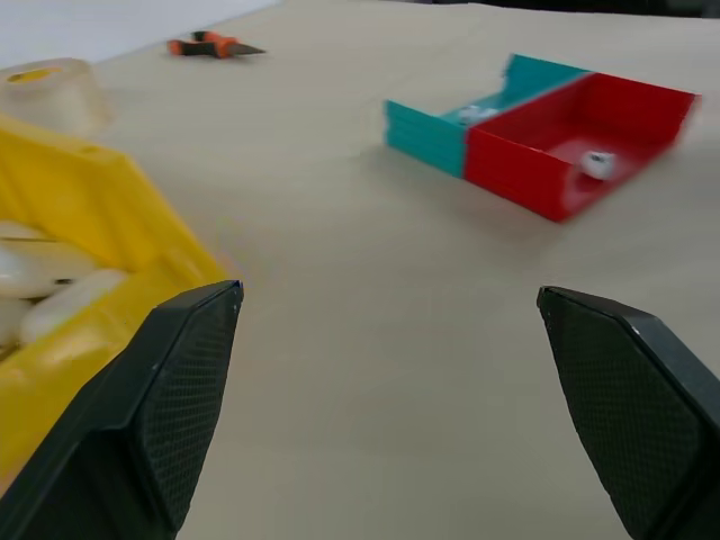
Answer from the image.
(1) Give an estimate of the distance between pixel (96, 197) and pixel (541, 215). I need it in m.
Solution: 0.262 meters
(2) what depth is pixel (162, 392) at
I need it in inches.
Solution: 2.5 inches
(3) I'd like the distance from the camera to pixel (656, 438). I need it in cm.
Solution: 6.4 centimeters
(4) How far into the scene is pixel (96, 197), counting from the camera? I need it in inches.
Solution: 8.8 inches
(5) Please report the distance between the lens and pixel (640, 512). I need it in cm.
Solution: 6.7 centimeters
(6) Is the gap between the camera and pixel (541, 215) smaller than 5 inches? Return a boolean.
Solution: False
